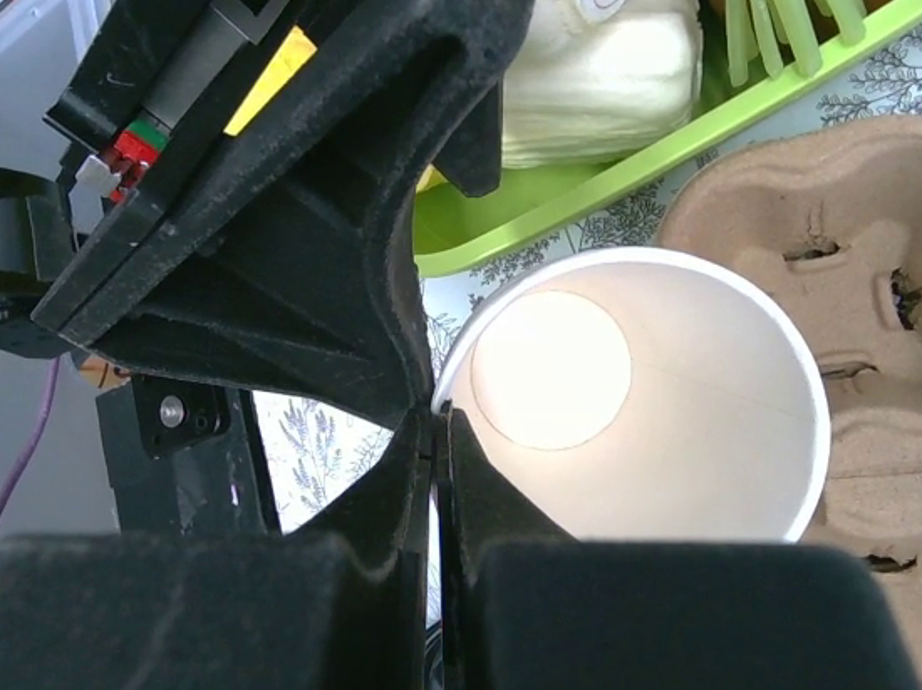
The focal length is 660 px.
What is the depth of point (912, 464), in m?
0.18
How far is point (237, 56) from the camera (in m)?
0.10
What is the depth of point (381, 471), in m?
0.10
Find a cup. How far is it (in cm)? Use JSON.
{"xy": [661, 416], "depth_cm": 18.6}
